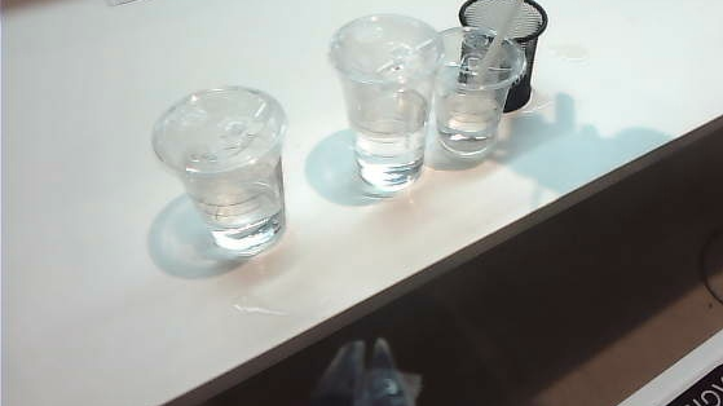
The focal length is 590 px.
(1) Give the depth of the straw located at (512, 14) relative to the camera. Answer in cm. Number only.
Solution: 49.8
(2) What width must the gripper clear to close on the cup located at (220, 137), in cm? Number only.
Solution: 8.4
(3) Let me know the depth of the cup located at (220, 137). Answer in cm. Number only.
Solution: 44.1
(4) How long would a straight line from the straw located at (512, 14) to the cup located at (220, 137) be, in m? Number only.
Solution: 0.257
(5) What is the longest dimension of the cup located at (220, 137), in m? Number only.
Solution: 0.139
